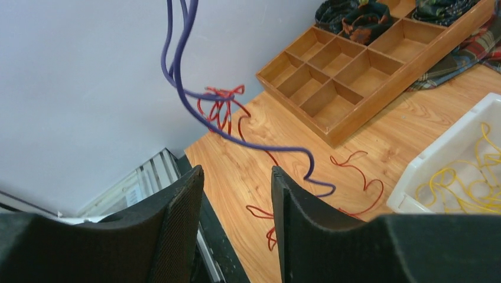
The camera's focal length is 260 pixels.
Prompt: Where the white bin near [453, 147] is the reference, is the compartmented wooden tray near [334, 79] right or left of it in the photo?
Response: left

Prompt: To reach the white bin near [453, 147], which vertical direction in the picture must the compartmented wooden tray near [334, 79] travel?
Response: down

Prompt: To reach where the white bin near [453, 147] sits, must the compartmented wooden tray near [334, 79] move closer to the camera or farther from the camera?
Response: closer

